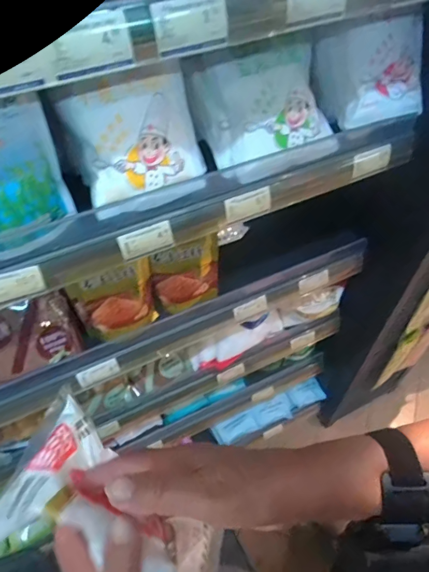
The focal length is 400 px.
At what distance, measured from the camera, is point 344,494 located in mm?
264

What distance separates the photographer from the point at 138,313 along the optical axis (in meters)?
0.65

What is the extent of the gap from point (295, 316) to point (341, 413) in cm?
52.1

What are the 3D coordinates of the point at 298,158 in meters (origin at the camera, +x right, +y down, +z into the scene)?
(0.111, -0.169, 0.535)

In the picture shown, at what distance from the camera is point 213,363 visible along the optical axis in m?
0.84

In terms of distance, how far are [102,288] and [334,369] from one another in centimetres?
81.6

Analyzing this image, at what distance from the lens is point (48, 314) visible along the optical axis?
0.61 m

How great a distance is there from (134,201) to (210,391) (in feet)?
2.13

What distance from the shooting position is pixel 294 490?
0.26 meters

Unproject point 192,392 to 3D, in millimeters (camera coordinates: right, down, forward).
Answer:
(-53, 256, 973)

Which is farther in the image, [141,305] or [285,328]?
[285,328]

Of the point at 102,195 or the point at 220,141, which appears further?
the point at 220,141

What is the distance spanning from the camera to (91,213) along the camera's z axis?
0.47 meters

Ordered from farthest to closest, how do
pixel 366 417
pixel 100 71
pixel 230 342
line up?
pixel 366 417 > pixel 230 342 > pixel 100 71

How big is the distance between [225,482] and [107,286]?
398 mm

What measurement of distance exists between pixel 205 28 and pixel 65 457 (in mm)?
380

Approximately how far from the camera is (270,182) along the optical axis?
0.54 meters

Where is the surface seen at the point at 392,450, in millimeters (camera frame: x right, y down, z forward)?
(123, 113, 278)

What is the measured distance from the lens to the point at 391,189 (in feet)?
2.77

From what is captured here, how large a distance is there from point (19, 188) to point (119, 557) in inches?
13.39

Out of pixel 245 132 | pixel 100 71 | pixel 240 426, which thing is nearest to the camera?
pixel 100 71

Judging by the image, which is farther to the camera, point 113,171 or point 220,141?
point 220,141

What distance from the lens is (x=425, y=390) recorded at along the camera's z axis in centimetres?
144.7
